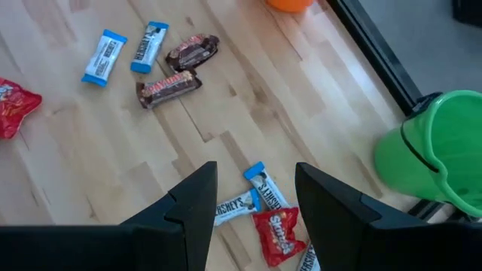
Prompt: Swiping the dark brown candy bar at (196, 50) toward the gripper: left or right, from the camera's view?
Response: Right

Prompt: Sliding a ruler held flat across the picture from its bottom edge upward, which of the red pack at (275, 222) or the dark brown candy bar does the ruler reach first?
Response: The red pack

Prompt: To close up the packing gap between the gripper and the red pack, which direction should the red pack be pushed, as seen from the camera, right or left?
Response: Left

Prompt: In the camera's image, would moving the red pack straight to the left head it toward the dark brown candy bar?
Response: Yes

